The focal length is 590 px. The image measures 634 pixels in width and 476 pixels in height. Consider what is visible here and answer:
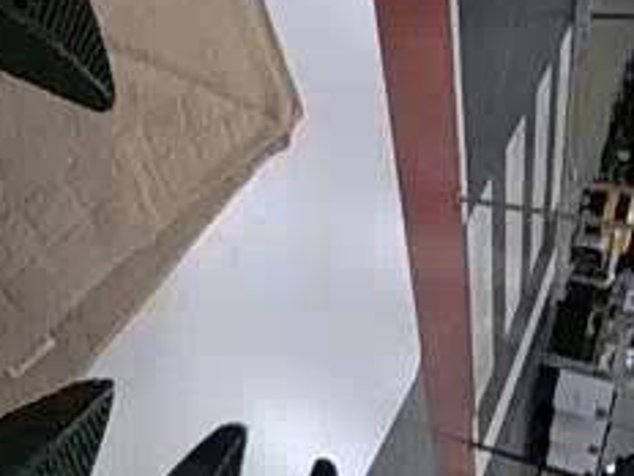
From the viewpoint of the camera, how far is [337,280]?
2.119 feet

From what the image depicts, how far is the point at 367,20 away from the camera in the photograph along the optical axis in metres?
0.597

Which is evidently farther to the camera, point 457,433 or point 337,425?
point 457,433

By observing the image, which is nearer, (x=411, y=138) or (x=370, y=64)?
(x=370, y=64)

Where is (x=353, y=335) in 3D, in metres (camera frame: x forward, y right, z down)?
(0.711, 0.045, 0.117)

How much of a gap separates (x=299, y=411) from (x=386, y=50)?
2170 millimetres

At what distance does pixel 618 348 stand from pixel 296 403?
32.814ft

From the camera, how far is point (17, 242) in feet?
1.021

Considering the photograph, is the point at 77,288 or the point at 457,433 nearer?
the point at 77,288

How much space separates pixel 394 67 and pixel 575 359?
668.6 centimetres

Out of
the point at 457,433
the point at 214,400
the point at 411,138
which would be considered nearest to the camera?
the point at 214,400

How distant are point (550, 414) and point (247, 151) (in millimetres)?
8480

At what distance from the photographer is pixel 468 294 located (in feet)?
14.167

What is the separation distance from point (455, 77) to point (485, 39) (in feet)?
1.741

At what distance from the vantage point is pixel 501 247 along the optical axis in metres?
4.901

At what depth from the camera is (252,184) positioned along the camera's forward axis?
48.5 cm

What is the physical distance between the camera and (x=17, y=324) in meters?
0.321

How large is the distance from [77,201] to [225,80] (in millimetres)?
148

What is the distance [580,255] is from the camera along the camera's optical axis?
26.303 feet

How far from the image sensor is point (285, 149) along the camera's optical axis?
1.653 feet

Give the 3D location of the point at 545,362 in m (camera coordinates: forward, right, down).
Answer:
(7.981, 3.144, 1.710)

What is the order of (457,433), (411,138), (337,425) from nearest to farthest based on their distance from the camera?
1. (337,425)
2. (411,138)
3. (457,433)

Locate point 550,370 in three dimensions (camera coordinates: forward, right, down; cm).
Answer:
(796.1, 321.3, 182.0)
